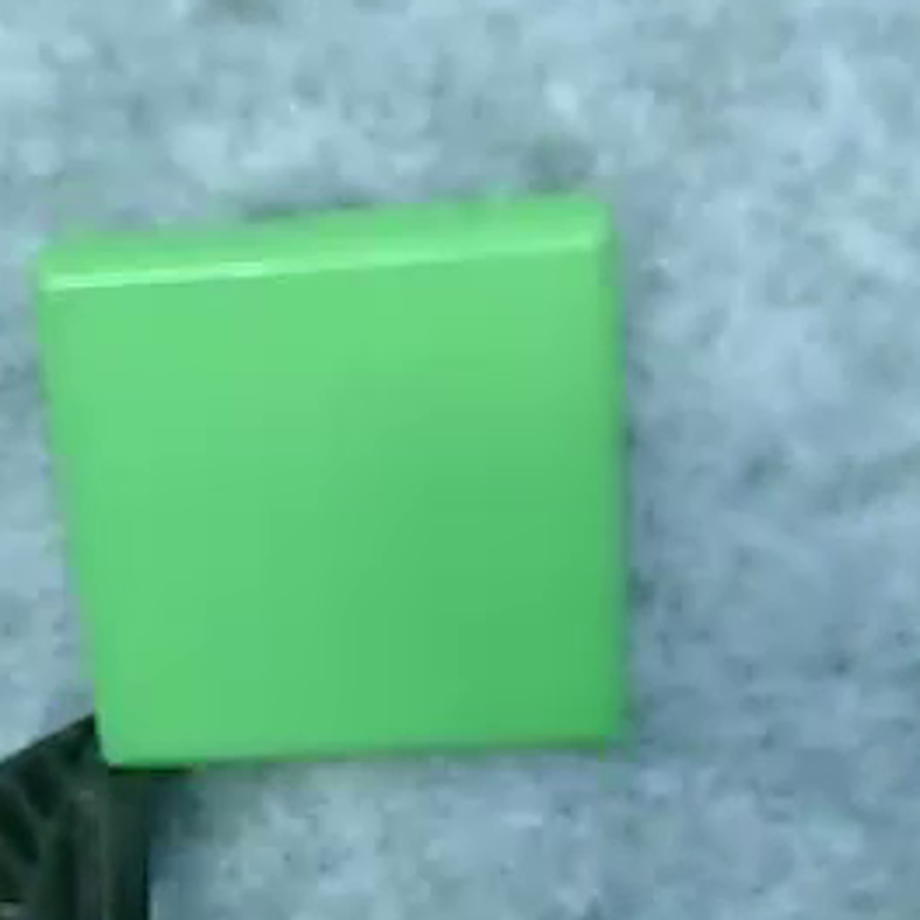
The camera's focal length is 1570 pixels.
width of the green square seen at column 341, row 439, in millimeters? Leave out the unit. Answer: 34
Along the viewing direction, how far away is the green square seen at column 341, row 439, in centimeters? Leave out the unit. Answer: 9.6
